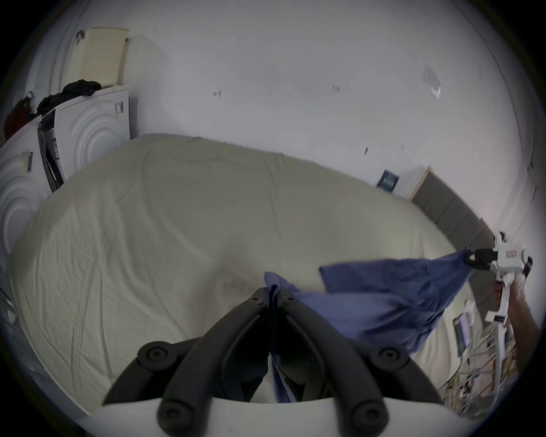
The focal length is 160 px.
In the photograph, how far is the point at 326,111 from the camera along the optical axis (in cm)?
76.8

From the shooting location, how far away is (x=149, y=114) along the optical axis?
73.8 centimetres

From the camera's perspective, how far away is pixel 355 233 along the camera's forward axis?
462mm

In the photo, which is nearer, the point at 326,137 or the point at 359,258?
the point at 359,258

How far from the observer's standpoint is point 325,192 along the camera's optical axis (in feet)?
2.044

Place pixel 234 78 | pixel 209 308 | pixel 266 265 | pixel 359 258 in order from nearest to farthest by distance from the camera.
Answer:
pixel 209 308 → pixel 266 265 → pixel 359 258 → pixel 234 78

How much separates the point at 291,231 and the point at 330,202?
0.254 m

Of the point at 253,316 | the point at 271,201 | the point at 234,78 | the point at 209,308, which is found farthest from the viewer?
the point at 234,78

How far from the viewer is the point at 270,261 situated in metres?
0.314

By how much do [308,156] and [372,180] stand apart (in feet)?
1.739

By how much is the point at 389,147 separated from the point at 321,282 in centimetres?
109.4

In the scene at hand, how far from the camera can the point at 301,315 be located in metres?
0.073

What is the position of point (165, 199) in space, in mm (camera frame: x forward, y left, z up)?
(359, 278, 50)

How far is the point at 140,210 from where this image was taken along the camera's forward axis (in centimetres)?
30.7

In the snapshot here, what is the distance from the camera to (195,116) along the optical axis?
0.788 m

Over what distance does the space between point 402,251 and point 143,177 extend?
0.923m

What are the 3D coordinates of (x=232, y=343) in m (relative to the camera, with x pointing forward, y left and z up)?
(0.053, 0.017, -0.051)

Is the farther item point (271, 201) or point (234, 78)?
point (234, 78)

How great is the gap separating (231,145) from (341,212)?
649mm

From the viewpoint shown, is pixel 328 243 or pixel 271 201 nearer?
pixel 328 243

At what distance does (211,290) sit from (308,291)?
0.583ft

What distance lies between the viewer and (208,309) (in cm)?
21.4

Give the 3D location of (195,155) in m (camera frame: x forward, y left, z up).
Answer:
(0.596, 0.327, 0.267)
